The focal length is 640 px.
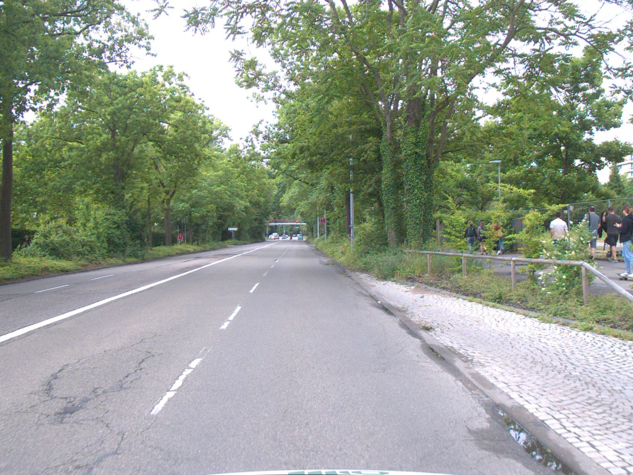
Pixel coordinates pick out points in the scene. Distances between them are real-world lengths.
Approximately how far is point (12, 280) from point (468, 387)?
20807mm

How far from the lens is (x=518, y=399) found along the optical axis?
5723 mm

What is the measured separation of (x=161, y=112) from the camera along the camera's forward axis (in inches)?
1594

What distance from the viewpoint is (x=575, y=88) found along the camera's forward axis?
32.2 metres

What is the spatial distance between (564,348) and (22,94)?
1830 centimetres

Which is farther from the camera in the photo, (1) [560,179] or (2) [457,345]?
(1) [560,179]

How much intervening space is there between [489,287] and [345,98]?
12.9 metres

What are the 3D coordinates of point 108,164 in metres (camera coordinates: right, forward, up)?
(-13.54, 41.30, 4.53)

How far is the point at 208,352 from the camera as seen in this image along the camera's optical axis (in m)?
8.05

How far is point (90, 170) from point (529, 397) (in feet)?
133

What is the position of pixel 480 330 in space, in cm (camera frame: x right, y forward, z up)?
(243, 951, -131)

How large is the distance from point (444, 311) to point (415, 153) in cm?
1097

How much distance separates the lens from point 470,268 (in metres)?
17.3

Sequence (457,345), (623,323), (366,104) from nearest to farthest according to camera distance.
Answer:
(457,345) < (623,323) < (366,104)

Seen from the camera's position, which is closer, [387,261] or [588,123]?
[387,261]

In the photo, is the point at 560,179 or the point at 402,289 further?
the point at 560,179

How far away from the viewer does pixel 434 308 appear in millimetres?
12187

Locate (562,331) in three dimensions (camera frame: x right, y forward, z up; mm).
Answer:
(3444, 9008, -1246)

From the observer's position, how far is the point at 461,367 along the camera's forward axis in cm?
723

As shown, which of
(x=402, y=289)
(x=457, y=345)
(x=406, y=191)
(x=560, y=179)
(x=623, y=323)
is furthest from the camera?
(x=560, y=179)

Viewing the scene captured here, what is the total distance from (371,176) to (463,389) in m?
18.8

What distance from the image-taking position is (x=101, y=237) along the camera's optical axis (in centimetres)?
3625

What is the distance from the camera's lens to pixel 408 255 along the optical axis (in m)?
19.8
